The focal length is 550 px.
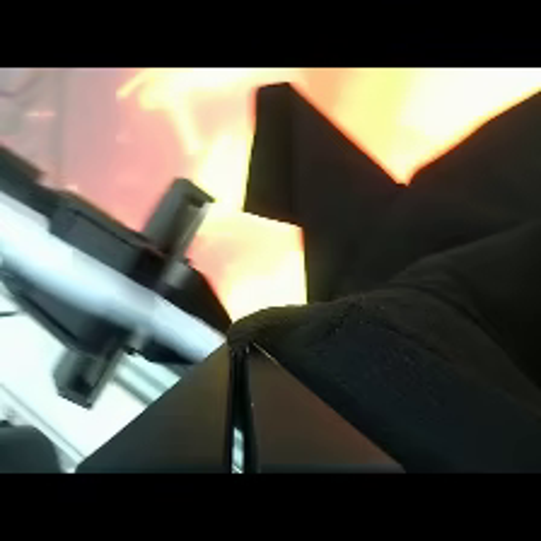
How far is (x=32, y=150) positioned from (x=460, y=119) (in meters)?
0.48

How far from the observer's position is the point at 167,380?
539mm

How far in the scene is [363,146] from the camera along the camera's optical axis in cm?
47.8

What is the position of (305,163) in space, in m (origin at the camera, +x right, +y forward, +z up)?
(0.062, 0.487, 0.120)

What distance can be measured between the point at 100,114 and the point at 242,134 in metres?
0.19

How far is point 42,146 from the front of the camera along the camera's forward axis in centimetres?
66.4

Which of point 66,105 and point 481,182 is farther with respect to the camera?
point 66,105

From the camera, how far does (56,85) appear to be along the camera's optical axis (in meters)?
0.67

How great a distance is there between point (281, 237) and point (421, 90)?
0.550ft

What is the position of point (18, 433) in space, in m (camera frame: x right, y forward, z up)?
(-0.220, 0.565, -0.136)

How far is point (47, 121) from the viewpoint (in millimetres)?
667

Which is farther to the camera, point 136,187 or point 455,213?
point 136,187

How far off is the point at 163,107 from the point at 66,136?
0.14 metres

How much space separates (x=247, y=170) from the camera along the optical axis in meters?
0.52

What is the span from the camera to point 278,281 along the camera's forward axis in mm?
496

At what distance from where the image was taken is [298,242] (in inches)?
19.25

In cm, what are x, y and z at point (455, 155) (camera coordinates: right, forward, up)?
(17.3, 43.5, 11.3)

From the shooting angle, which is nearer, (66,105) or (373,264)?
(373,264)

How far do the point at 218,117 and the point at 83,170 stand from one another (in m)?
0.18

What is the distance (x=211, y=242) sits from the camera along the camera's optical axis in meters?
0.54

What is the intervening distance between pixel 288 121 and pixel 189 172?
0.12 metres
